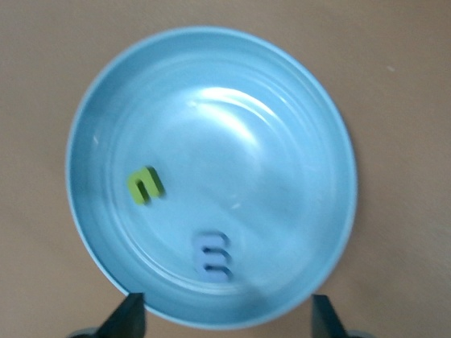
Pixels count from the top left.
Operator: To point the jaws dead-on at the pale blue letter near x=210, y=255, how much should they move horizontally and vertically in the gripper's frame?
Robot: Left: 1.7 centimeters, up: 1.3 centimeters.
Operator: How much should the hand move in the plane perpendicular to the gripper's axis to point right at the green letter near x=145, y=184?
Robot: Left: 6.5 centimeters, up: 6.5 centimeters.
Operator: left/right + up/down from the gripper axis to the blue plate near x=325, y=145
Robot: Right: 5.9 centimeters, up: 9.1 centimeters.
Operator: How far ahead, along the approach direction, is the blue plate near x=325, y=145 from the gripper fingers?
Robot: Roughly 3.7 centimeters.
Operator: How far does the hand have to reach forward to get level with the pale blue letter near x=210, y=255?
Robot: Roughly 6.7 centimeters.
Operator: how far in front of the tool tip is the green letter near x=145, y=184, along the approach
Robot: Roughly 7.0 centimeters.
